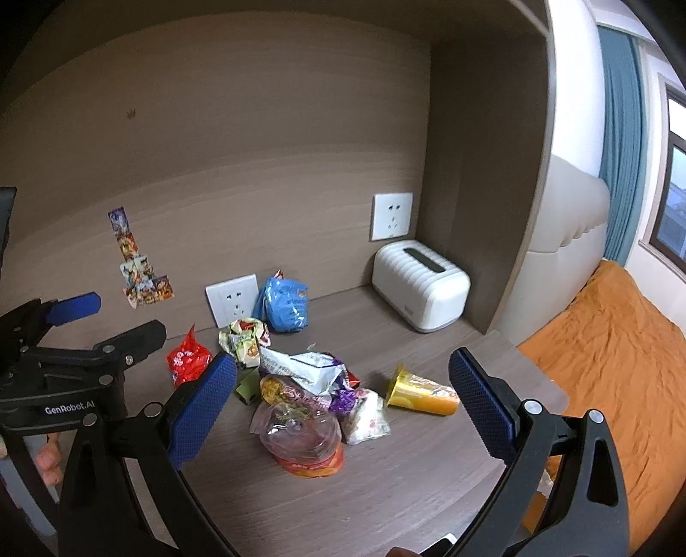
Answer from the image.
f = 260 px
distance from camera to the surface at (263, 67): 24.4 centimeters
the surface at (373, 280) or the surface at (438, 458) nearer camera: the surface at (438, 458)
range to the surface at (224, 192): 31.8 centimeters
